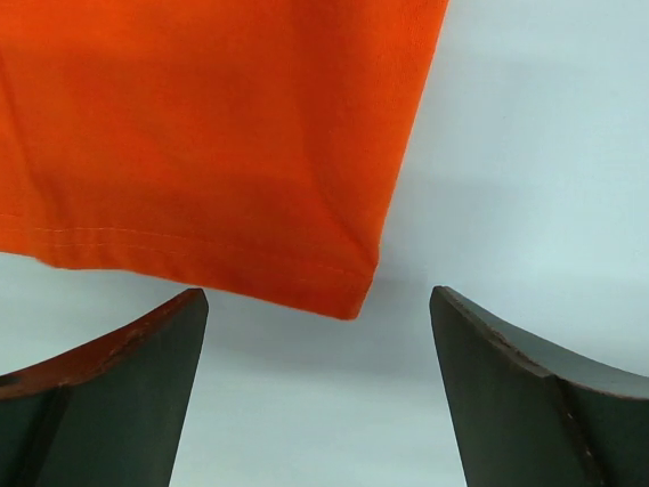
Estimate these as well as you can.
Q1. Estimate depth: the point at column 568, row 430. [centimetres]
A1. It's about 6.8 centimetres away.

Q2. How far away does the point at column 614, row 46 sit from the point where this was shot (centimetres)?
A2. Roughly 11.1 centimetres.

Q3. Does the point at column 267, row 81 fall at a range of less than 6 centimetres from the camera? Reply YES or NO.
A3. NO

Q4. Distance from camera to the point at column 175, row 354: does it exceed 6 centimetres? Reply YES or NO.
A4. YES

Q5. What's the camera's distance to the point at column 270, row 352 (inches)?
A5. About 8.1 inches from the camera.

